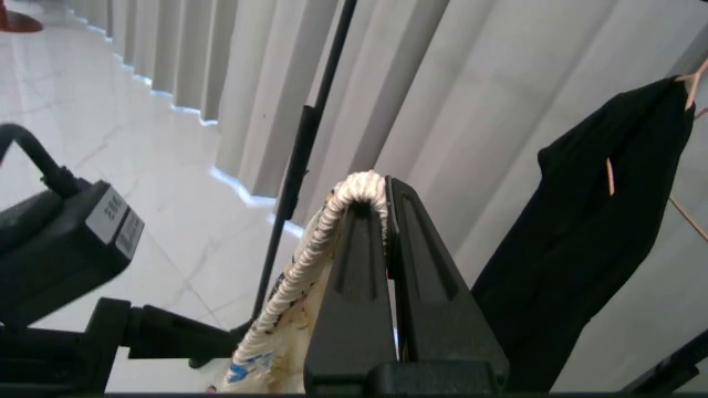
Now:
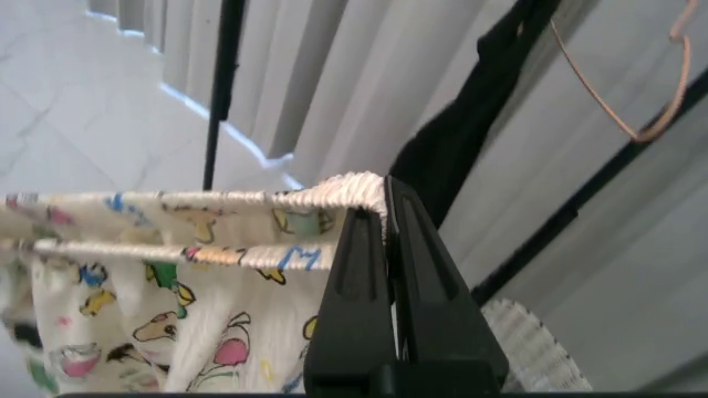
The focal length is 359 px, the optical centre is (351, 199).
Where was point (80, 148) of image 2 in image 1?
[150, 231]
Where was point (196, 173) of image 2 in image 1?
[252, 258]
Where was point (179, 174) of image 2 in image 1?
[236, 259]
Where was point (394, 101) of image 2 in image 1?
[452, 198]
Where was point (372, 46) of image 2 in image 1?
[431, 146]
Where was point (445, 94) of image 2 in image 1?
[507, 195]
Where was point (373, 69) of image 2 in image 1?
[431, 166]
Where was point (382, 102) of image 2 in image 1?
[439, 198]
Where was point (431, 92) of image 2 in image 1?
[492, 191]
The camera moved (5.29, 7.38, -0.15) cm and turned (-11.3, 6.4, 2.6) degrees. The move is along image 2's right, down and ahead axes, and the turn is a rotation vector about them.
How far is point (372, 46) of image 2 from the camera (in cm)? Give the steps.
Same point in image 1: (431, 146)
Lens distortion: small
Without the rotation = (431, 146) rotated by (11.3, -6.4, -2.6) degrees = (388, 69)
Parallax in y = 69 − 46 = 23 px
Pixels from centre = 69 − 199 = -130 px
Depth = (focal length × move down − pixels from centre × move ahead) / parallax = (359 × 7.38 − (-130) × (-0.15)) / 23 = (2649.42 − 19.5) / 23 = 2629.92 / 23 = 114.3 cm
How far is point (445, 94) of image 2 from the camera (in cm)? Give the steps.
Same point in image 1: (507, 195)
Lens distortion: small
Without the rotation = (507, 195) rotated by (11.3, -6.4, -2.6) degrees = (462, 119)
Parallax in y = 119 − 94 = 25 px
Pixels from centre = 119 − 199 = -80 px
Depth = (focal length × move down − pixels from centre × move ahead) / parallax = (359 × 7.38 − (-80) × (-0.15)) / 25 = (2649.42 − 12) / 25 = 2637.42 / 25 = 105.5 cm
